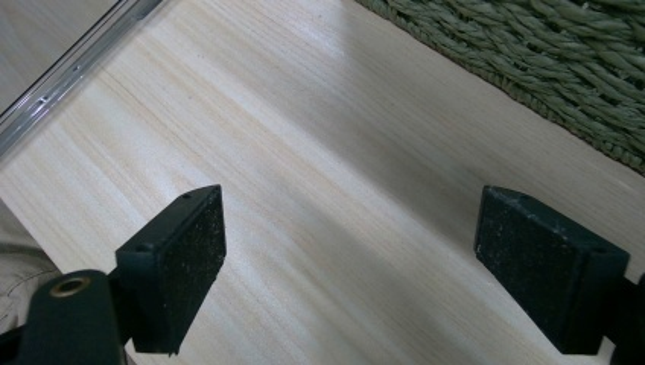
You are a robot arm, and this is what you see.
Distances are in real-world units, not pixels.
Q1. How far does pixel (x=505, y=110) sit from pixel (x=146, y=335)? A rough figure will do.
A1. About 14 centimetres

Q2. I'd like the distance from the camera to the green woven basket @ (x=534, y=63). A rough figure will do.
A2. About 11 centimetres

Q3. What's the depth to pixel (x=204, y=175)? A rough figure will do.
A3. About 14 centimetres

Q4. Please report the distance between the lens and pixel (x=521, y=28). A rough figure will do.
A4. About 10 centimetres

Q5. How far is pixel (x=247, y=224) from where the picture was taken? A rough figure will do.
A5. About 14 centimetres

